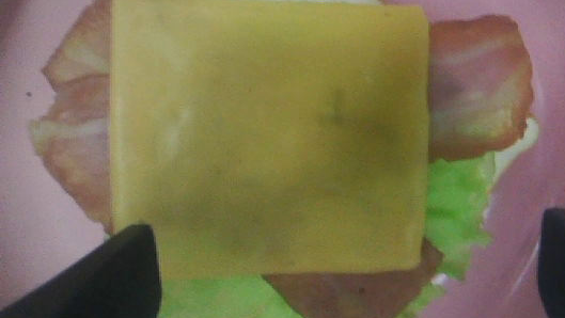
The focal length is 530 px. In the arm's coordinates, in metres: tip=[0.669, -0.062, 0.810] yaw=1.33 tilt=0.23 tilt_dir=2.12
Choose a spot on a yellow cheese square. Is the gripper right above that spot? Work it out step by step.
Yellow cheese square: pixel (268, 129)
Going straight down, the gripper lands at: (323, 205)
Offset right in the image ~ -0.015 m
Offset up in the image ~ 0.022 m
Image right, in the arm's axes = (cos(yaw), sin(yaw)) = (cos(1.33), sin(1.33)) = (0.238, 0.971)
Image up, in the arm's axes = (-sin(yaw), cos(yaw)) = (-0.971, 0.238)
Move = offset right * image right + offset up * image up = -0.015 * (0.238, 0.971) + 0.022 * (-0.971, 0.238) = (-0.025, -0.009) m
Goal = tip + move = (0.669, -0.062) + (-0.025, -0.009) = (0.644, -0.071) m
Length of the move = sqrt((-0.025)**2 + (-0.009)**2) = 0.027 m
Lined up (within 0.02 m)? 0.027 >= 0.02, so no
